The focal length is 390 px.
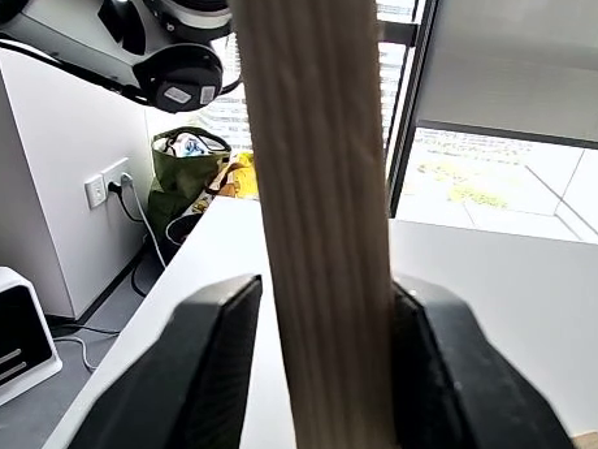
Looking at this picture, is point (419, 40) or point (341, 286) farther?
point (419, 40)

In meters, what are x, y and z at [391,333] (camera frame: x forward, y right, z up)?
(0.081, 0.020, -0.023)

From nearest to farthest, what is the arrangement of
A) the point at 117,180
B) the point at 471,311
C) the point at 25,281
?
the point at 471,311 < the point at 25,281 < the point at 117,180

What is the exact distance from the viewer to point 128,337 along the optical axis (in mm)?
339

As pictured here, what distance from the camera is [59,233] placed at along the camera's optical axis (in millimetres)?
1093

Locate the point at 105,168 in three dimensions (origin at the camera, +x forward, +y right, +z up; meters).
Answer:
(1.261, -0.587, 0.167)

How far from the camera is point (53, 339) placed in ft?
3.867

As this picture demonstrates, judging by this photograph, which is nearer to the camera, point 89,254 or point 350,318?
point 350,318

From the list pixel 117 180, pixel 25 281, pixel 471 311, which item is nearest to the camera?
pixel 471 311

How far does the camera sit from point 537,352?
36.6cm

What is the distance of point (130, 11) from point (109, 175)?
1.050 metres

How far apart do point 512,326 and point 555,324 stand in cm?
5.2

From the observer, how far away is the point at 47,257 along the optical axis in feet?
3.607

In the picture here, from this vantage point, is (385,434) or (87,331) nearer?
(385,434)

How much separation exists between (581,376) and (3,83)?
113.7 cm

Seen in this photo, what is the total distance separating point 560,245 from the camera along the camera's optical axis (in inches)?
22.10

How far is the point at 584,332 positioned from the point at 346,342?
0.441 meters

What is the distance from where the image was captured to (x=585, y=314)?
0.425m

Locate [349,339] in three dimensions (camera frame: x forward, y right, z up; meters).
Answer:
(0.081, 0.011, -0.024)

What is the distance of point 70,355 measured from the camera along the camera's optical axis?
1.130 metres

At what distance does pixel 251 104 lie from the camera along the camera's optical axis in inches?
3.08

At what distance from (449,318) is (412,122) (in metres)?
1.460

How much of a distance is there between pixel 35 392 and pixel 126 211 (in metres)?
0.598
